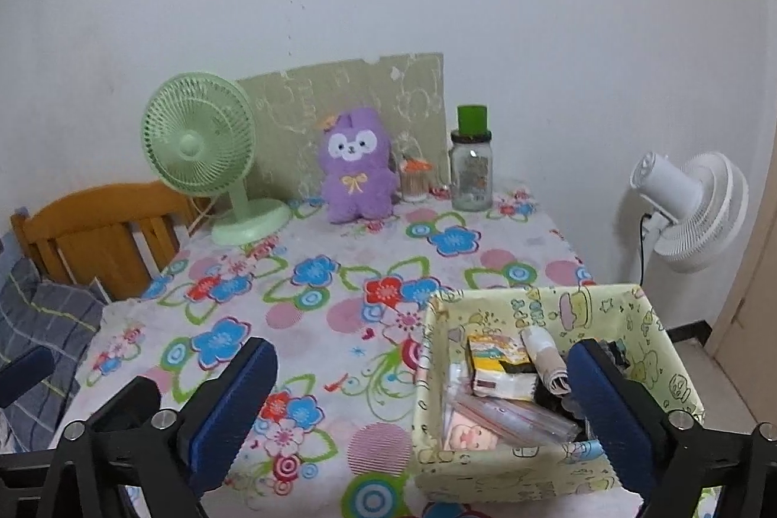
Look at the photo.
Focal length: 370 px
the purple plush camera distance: 24.7 inches
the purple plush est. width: 4.8 inches
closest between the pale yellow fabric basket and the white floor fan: the pale yellow fabric basket
